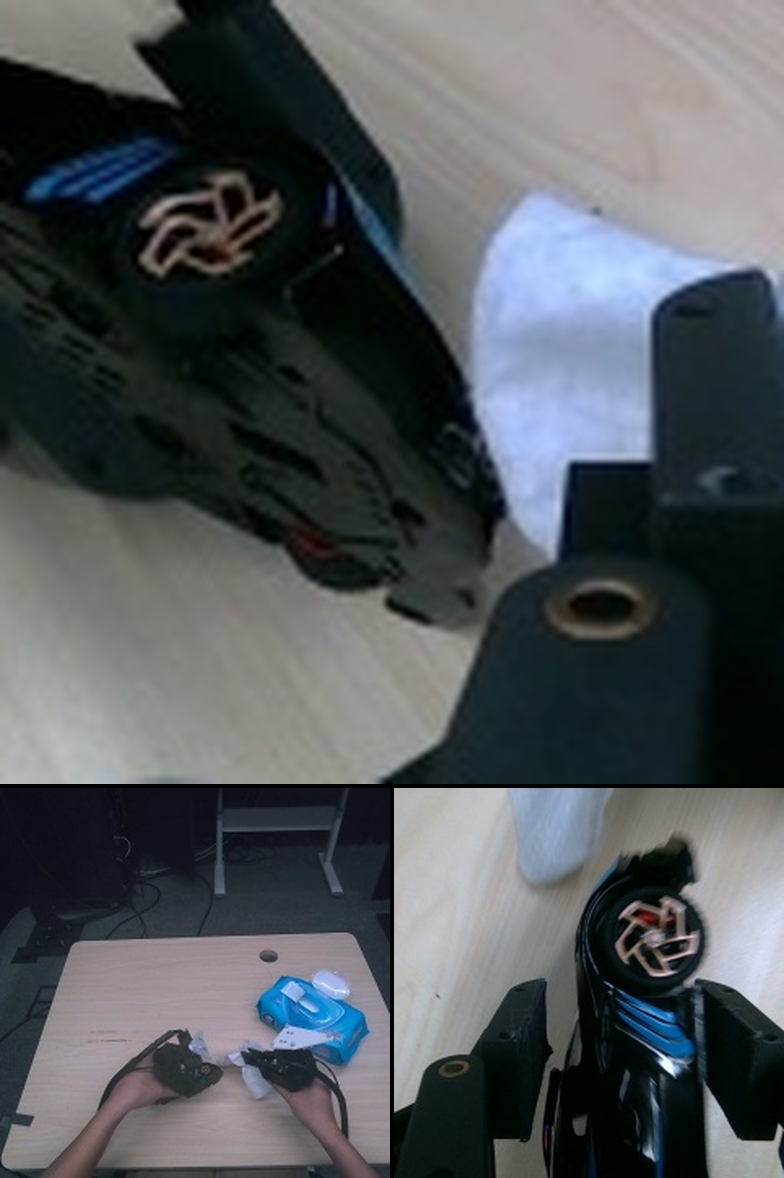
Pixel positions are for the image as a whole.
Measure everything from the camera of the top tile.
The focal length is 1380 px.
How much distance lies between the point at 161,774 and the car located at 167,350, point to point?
6 cm.
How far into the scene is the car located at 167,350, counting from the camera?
17 cm.
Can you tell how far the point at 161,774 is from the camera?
19 cm.
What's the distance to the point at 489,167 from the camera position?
25 cm.
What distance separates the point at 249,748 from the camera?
19 cm.
